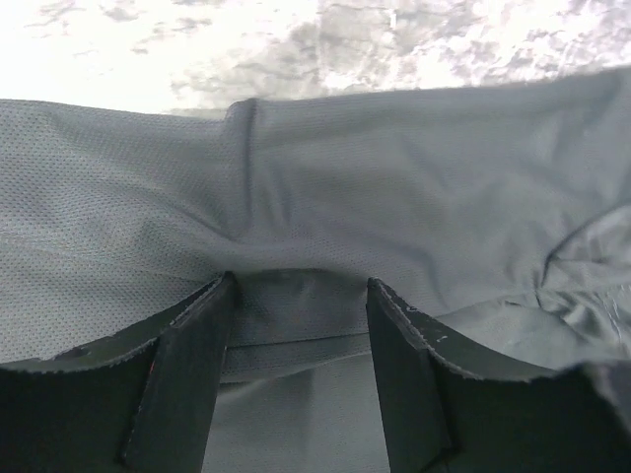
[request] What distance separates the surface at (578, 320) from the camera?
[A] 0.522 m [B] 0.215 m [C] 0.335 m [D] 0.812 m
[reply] B
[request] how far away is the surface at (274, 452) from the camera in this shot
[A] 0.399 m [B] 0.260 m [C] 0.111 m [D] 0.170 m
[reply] D
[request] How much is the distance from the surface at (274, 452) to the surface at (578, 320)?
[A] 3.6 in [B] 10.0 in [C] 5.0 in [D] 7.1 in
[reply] D
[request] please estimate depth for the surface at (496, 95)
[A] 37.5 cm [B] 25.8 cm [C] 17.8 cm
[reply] C
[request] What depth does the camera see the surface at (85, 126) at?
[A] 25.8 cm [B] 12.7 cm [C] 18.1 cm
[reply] B
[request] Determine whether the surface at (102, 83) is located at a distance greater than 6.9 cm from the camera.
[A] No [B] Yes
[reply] B
